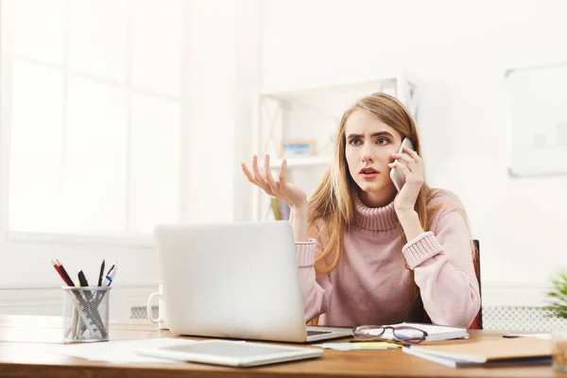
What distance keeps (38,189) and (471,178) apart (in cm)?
184

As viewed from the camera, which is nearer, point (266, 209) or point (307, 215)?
point (307, 215)

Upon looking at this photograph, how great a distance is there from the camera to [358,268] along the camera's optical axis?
5.81 ft

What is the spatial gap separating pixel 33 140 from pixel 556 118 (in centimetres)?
215

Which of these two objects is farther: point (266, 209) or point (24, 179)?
point (266, 209)

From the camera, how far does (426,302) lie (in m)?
1.52

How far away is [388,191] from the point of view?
1.83 metres

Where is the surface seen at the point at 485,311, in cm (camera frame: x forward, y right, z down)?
(293, 87, 53)

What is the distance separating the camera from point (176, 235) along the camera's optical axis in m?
1.23

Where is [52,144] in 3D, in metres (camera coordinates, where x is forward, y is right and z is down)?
(2.83, -0.96, -0.19)

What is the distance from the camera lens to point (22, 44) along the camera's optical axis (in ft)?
9.07

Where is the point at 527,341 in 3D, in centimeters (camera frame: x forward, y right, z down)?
(101, 36, 23)

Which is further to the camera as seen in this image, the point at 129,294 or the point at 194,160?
the point at 194,160

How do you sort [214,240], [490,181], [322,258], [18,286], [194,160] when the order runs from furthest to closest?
[194,160] > [490,181] > [18,286] > [322,258] > [214,240]

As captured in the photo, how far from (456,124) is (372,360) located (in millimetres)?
2347

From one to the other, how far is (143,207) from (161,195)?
0.14 metres

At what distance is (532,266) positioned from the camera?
9.45ft

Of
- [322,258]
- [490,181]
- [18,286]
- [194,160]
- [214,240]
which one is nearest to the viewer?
[214,240]

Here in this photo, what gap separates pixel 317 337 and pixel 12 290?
1.71 m

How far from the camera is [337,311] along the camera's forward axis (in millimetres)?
1786

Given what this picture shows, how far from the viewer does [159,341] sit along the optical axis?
1.13 m

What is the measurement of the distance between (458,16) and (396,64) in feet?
1.15

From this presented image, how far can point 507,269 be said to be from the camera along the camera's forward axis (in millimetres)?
2936
